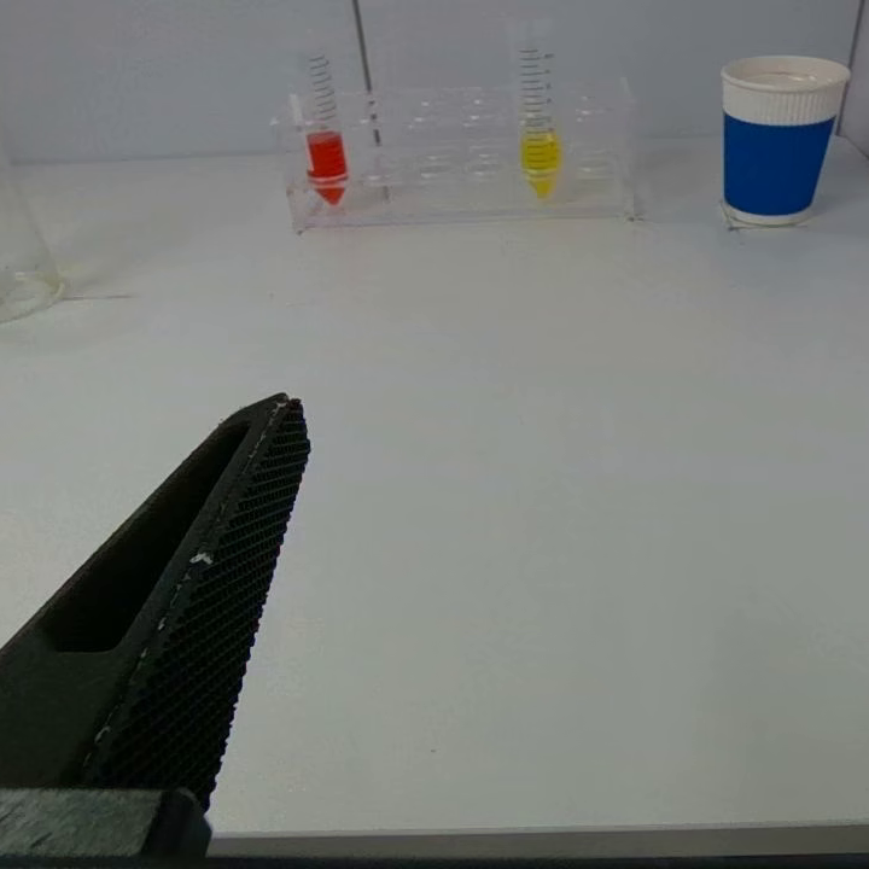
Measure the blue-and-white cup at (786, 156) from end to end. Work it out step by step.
Physical size ≈ 11.1 cm
Edge pixels: (786, 56), (786, 223)
Apparent size = 223 - 56 = 167 px
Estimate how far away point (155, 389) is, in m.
0.395
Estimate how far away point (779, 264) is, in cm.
47.8
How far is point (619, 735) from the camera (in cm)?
23.5
